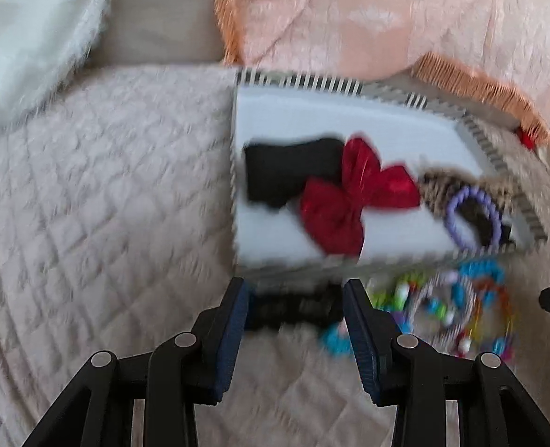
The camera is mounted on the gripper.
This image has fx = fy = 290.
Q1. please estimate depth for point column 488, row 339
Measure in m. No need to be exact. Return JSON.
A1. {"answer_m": 0.17}

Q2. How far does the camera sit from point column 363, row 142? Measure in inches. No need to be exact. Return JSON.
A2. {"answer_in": 8}

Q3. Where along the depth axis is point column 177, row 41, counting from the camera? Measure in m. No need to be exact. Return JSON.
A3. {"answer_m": 0.36}

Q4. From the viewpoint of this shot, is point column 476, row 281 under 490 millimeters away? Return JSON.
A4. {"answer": true}

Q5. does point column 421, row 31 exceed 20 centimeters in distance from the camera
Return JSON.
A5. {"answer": true}

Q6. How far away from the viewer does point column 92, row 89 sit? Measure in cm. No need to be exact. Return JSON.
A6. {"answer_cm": 30}

